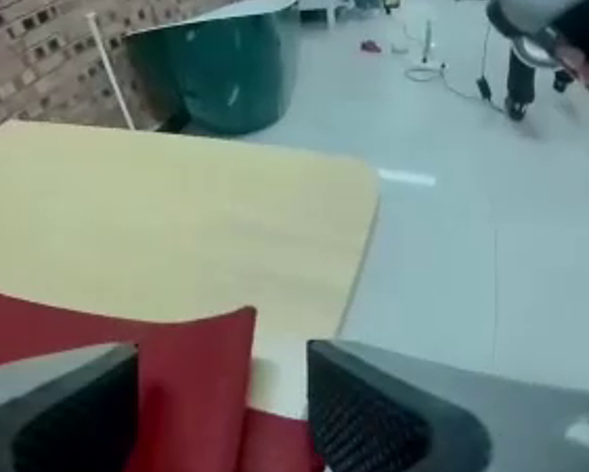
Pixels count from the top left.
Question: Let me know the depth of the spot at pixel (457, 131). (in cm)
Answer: 147 cm

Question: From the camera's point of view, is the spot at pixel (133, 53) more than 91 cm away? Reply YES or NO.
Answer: YES

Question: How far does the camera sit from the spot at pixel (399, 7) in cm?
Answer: 295 cm

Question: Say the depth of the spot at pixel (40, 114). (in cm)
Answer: 94 cm

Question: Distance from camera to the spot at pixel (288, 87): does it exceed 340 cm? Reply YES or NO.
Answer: NO

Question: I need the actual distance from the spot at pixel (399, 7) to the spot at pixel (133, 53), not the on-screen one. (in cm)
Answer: 309 cm

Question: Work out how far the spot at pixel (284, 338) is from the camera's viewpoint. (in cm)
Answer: 15 cm

